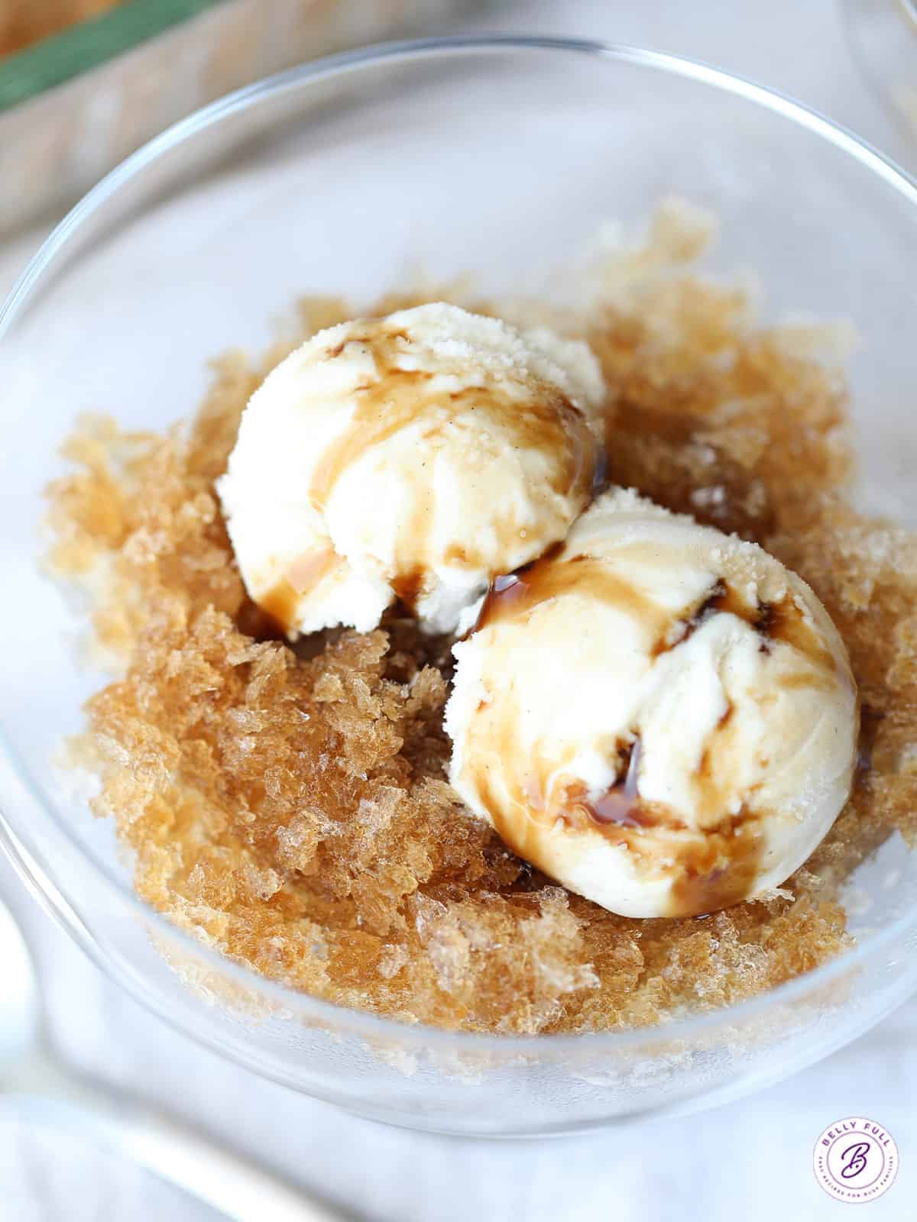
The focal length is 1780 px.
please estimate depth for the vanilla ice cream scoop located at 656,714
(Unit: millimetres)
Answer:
214 millimetres
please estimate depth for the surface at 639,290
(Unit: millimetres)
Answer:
287 millimetres
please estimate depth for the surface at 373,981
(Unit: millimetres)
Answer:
219 millimetres
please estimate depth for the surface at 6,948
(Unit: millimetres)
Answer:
257 millimetres
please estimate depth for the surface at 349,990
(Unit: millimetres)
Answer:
216 millimetres
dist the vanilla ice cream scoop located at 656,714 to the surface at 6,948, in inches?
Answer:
4 inches
